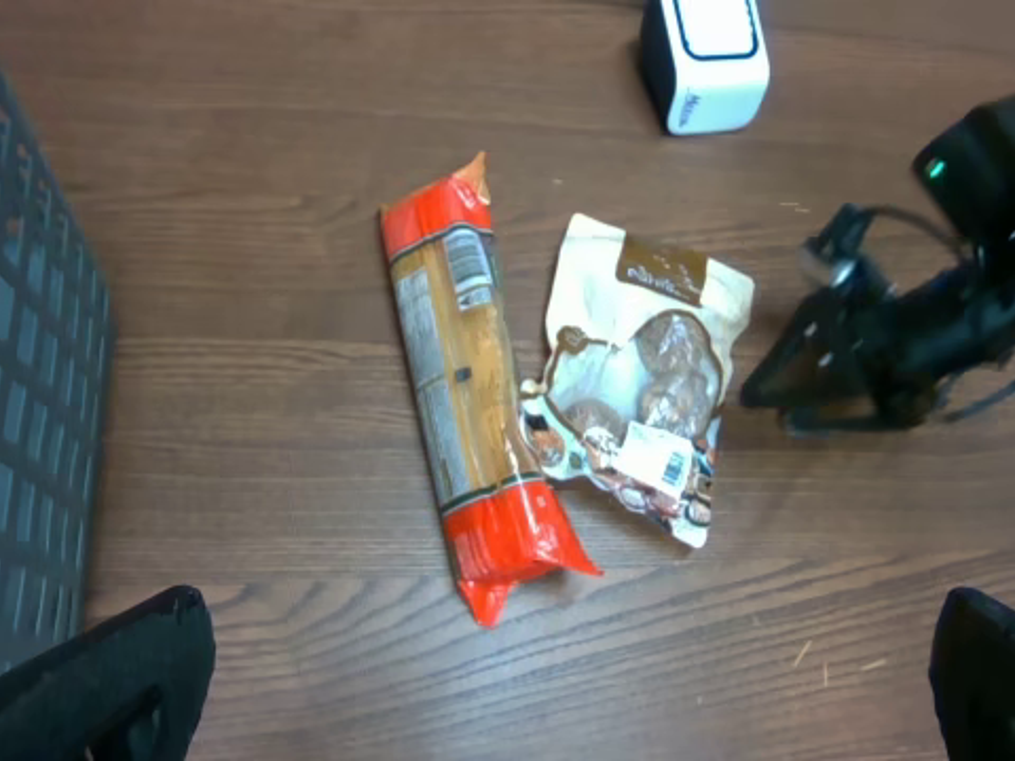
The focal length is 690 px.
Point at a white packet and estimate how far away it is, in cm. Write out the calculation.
Location: (650, 303)
Edges: (550, 356), (719, 403)
Size in the image = sqrt((719 - 550)^2 + (403 - 356)^2) = 175 px
Actual size: about 12.5 cm
Distance from the camera = focal length * actual size / size in the image = 690 * 12.5 / 175 = 49.3 cm
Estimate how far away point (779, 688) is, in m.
0.432
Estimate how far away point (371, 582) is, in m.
0.415
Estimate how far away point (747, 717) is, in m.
0.422
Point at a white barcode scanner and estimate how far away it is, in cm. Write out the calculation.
Location: (707, 62)
Edges: (643, 67), (768, 67)
Size in the image = 768 - 643 = 125 px
Actual size: about 10.7 cm
Distance from the camera = focal length * actual size / size in the image = 690 * 10.7 / 125 = 59.1 cm
